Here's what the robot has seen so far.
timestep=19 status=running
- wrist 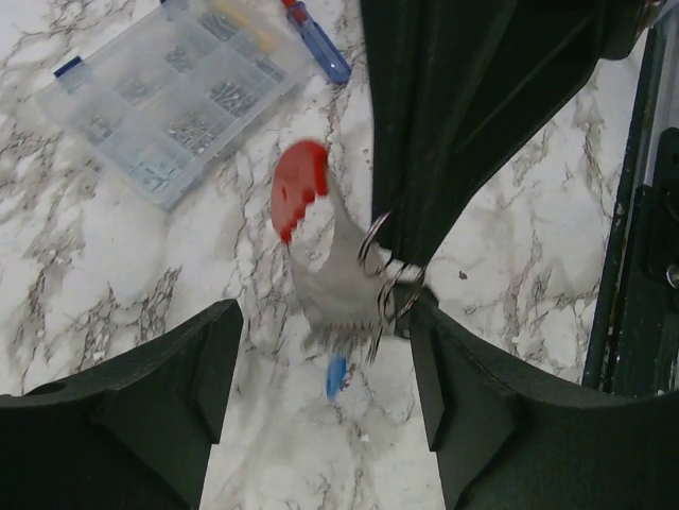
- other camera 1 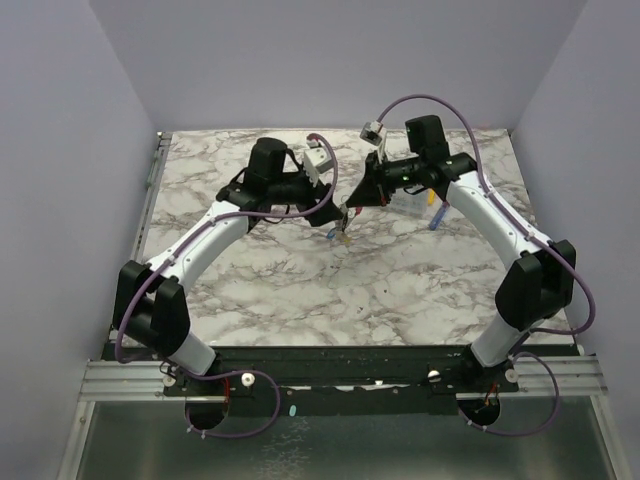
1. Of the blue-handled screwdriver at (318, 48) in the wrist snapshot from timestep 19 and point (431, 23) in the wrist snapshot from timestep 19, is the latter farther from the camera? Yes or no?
no
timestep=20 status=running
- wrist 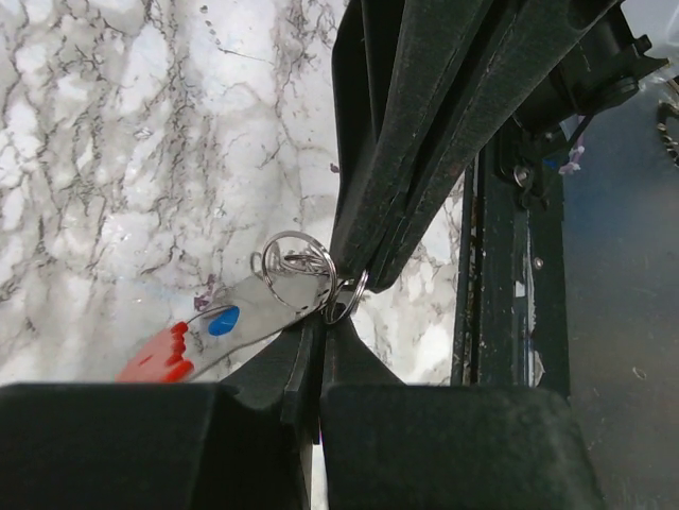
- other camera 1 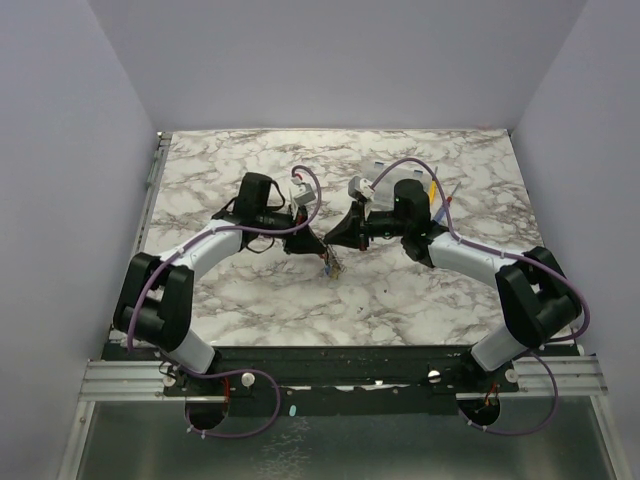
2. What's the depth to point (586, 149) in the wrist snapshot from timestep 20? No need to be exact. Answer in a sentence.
Point (586, 149) in the wrist snapshot from timestep 20 sits about 0.56 m away.
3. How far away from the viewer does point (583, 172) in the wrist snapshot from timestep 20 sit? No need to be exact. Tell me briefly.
Maybe 0.54 m.
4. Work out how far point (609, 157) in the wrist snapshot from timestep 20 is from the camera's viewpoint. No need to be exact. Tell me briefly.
About 0.59 m.
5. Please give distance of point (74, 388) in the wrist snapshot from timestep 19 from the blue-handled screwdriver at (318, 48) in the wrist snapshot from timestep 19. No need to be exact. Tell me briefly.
0.43 m
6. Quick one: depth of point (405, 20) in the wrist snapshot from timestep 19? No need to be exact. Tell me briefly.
About 0.09 m.
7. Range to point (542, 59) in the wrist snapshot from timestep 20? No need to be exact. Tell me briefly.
About 0.09 m from the camera.
